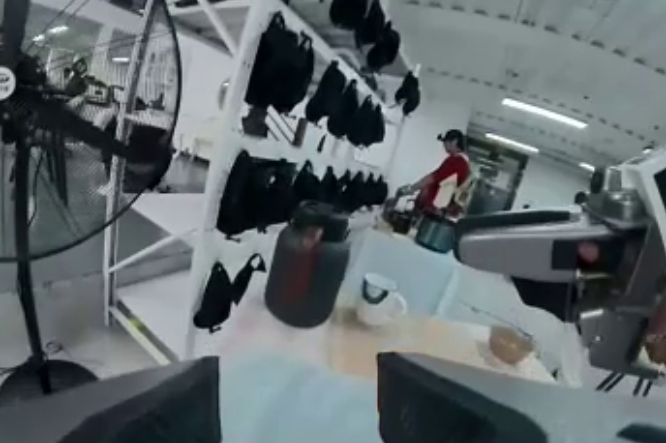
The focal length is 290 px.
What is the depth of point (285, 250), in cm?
49.7
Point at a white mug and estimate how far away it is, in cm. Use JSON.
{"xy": [382, 306], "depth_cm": 56.4}
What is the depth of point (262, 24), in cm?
73.4
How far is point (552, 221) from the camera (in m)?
0.177
